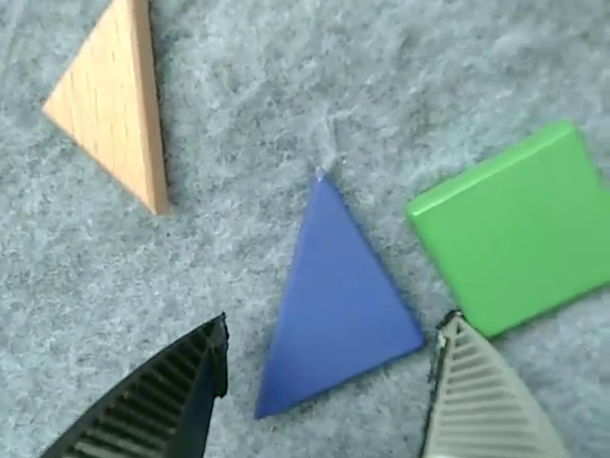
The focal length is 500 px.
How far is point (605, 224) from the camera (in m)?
0.100
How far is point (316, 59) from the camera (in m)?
0.103
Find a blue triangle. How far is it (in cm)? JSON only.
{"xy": [338, 313], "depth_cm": 11.7}
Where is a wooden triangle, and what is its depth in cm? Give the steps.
Location: (117, 108)
Endpoints: (44, 111), (156, 101)
Span in the image = √((156 - 44)² + (111 - 101)²) = 112 px
True span ≈ 2.4 cm
Distance from the camera = focal length × true span / span in the image = 500 × 2.4 / 112 = 10.7 cm
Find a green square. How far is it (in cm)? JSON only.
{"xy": [516, 241], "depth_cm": 10.3}
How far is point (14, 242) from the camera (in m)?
0.128
